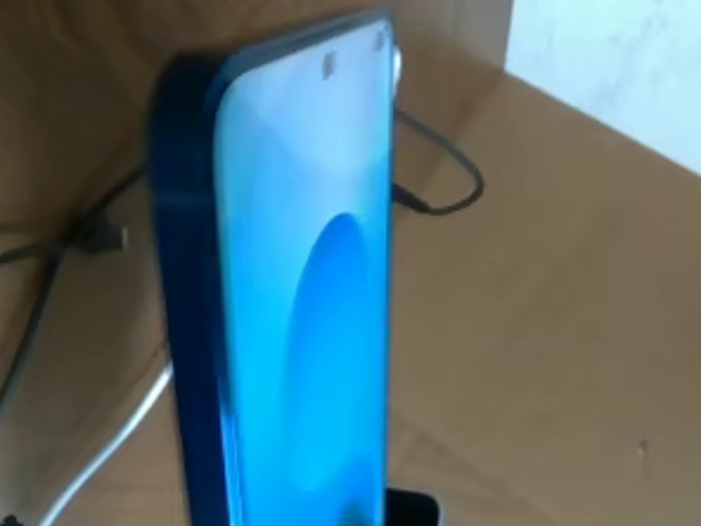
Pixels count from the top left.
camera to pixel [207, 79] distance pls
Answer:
Pixel [207, 79] sits about 7.8 cm away.
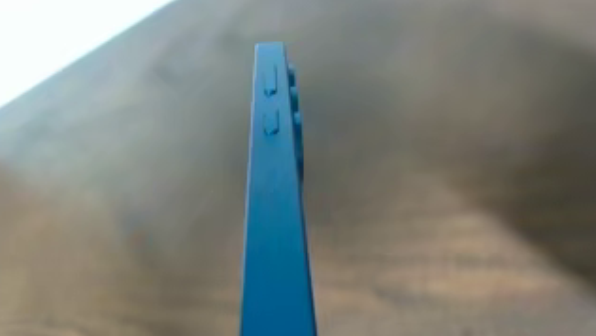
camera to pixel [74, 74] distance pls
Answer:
Pixel [74, 74] sits about 68.4 cm away.
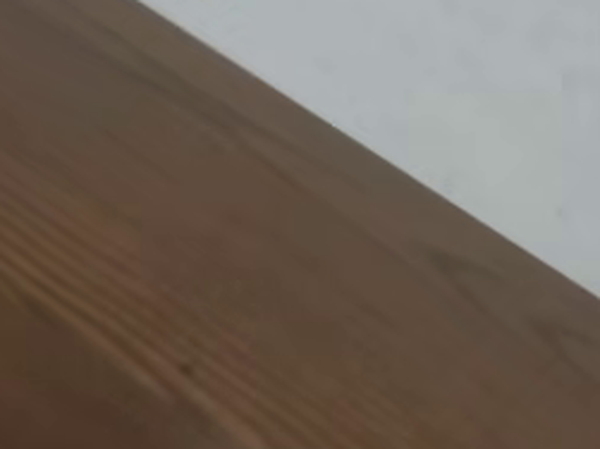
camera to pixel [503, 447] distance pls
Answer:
Pixel [503, 447] sits about 39.8 cm away.
